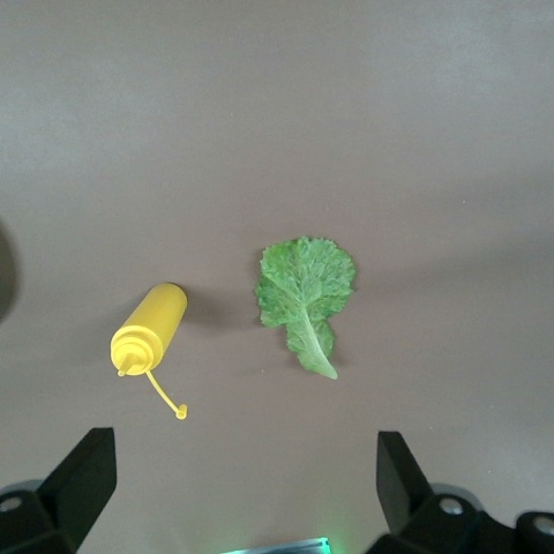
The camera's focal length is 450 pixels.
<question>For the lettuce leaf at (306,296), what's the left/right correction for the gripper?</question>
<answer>Right by 0.04 metres</answer>
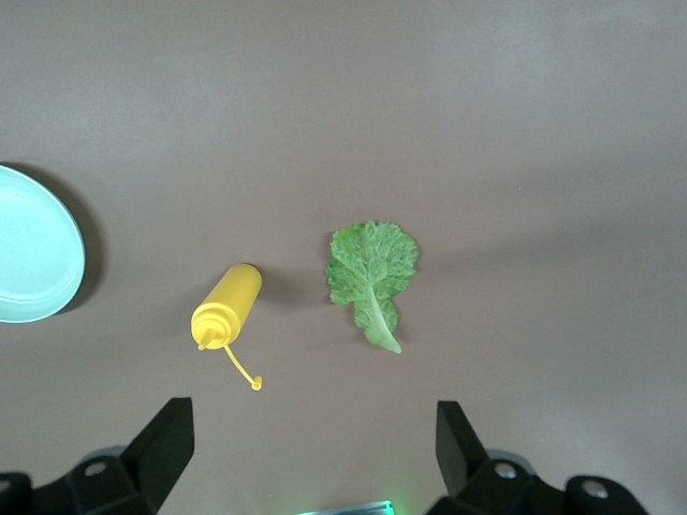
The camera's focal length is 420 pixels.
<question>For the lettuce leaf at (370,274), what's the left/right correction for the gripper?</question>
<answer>Right by 0.04 metres</answer>
